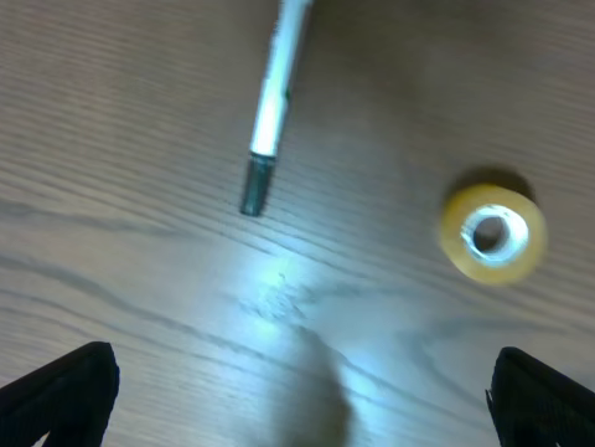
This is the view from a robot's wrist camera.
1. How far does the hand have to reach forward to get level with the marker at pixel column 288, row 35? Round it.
About 0.17 m
